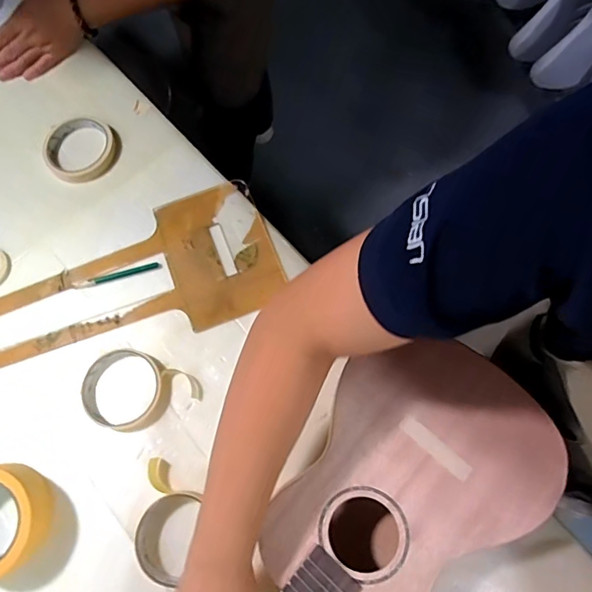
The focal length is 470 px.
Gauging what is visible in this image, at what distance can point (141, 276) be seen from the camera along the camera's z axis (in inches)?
21.26

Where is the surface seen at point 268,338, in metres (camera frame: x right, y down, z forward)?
(-0.020, 0.030, 0.328)

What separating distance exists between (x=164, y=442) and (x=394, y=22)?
139.9cm

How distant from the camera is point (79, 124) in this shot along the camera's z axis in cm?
61.0

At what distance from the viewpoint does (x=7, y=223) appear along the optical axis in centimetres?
57.0

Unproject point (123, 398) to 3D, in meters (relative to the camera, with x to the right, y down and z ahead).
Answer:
(-0.190, 0.113, 0.501)

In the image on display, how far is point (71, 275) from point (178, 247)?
131mm

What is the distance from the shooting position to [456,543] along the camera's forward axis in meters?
0.392

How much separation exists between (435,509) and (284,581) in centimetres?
14.0

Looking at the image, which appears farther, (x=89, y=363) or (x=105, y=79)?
(x=105, y=79)

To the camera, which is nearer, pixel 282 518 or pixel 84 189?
pixel 282 518

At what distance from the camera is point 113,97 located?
631mm

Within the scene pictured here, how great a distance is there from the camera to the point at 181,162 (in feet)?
1.964

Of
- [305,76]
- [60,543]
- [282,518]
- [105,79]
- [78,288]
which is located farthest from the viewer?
[305,76]

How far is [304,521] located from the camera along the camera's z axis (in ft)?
1.319

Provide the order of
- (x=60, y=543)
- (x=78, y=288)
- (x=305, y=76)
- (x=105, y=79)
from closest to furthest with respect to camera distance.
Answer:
(x=60, y=543) → (x=78, y=288) → (x=105, y=79) → (x=305, y=76)

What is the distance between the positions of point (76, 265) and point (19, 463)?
226 millimetres

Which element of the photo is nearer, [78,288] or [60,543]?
[60,543]

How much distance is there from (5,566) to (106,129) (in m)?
0.504

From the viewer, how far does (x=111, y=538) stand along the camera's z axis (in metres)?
0.456

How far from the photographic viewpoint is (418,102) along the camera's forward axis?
4.610 ft

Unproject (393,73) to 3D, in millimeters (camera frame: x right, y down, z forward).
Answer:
(282, -653, 1418)

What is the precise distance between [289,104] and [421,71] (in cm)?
40.0
